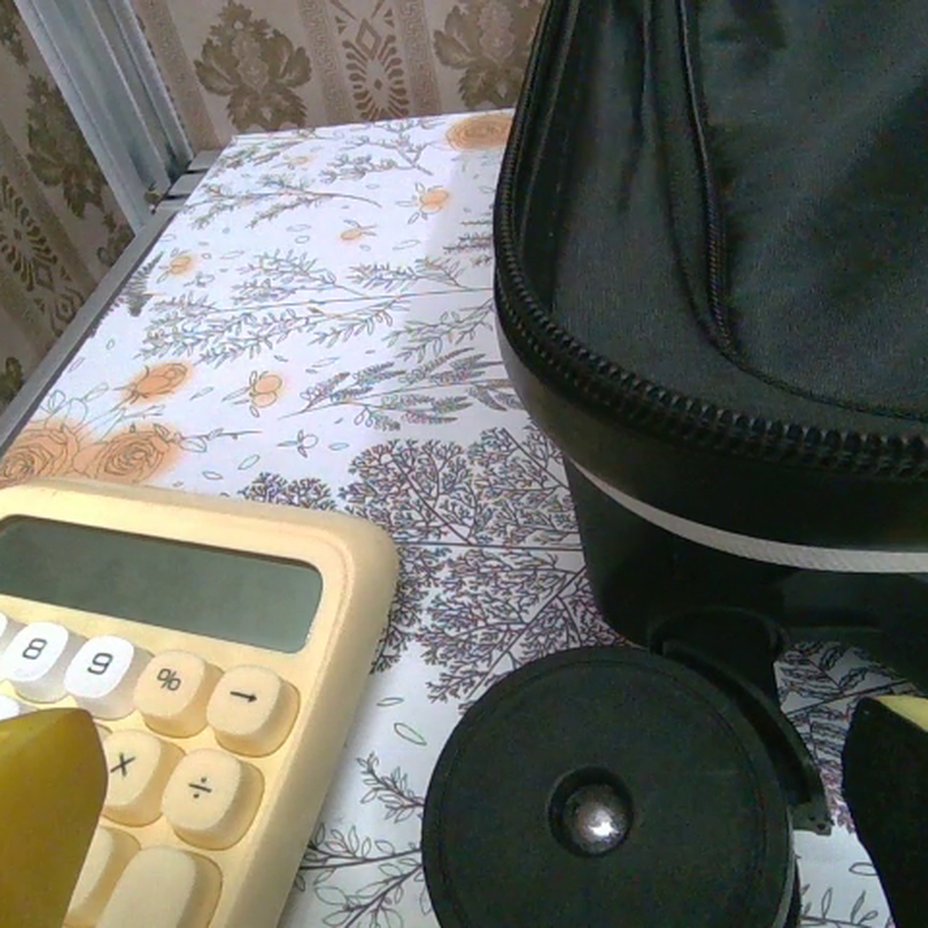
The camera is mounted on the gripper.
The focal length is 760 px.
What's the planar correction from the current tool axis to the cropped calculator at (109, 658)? 82 millimetres to the left, 42 millimetres down
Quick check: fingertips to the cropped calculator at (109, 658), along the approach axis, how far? 64 millimetres
